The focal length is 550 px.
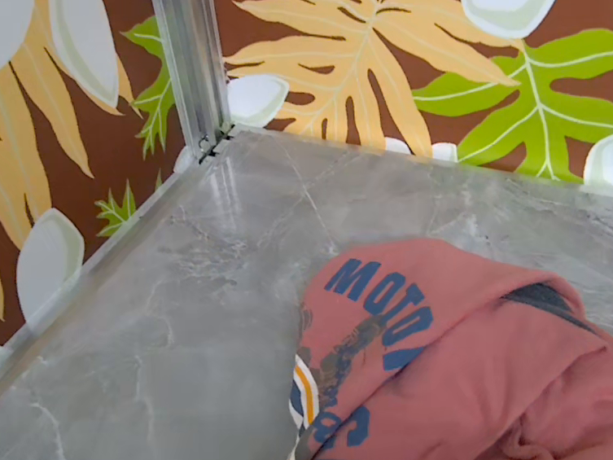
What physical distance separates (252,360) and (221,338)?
1.05 inches

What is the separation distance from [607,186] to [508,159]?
0.087 m

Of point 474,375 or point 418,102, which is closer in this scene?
point 474,375

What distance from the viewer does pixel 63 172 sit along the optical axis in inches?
17.25

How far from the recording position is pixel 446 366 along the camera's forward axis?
238mm

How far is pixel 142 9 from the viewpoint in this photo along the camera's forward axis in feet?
1.624

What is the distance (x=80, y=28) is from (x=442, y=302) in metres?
0.335

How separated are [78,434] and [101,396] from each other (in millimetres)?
24

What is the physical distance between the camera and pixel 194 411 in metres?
0.305

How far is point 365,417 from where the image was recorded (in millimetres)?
238

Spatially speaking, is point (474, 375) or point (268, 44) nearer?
point (474, 375)

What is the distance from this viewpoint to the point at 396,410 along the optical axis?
23.5 centimetres

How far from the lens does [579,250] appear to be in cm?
38.0

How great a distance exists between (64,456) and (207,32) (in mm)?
367

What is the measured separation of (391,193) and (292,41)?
0.167 m

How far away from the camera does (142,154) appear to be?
0.521 m

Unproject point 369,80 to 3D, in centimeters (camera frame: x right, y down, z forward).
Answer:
(5.9, -12.3, 50.3)

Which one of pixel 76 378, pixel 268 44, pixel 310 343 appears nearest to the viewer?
pixel 310 343

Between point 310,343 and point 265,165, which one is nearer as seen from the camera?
point 310,343

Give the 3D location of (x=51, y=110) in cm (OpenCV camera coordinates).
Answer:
(-18.1, -7.8, 42.0)

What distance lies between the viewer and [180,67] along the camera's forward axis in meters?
0.538

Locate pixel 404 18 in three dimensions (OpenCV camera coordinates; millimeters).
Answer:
(82, -159, 461)

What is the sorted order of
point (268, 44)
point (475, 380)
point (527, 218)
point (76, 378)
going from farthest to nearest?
point (268, 44)
point (527, 218)
point (76, 378)
point (475, 380)
